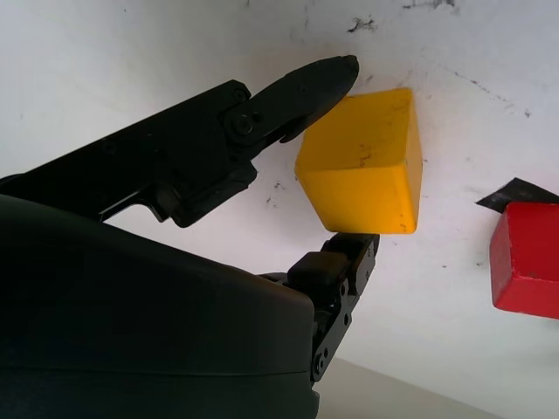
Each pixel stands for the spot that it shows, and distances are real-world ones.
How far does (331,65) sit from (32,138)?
297mm

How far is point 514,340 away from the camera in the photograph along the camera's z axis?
1.210ft

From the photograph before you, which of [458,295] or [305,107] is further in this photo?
[458,295]

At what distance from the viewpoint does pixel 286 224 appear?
0.943 ft

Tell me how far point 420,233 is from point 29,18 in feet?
0.89

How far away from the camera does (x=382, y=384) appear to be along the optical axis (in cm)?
76.7

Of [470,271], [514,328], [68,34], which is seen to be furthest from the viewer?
[514,328]

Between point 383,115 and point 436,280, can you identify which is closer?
point 383,115

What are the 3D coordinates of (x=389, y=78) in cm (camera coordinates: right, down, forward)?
(4.4, -5.7, 14.7)

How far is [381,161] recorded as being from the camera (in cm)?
13.1

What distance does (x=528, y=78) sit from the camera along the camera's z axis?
0.13m

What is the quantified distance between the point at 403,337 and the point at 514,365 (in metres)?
0.14

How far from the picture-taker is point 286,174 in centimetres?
22.8

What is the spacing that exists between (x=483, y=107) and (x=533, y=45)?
30mm

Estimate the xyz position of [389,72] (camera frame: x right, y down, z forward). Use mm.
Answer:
(44, -59, 145)

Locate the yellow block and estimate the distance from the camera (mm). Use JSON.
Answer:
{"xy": [363, 161], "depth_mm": 134}

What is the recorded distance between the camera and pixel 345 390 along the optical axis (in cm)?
85.0

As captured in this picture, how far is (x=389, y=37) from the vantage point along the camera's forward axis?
133 mm
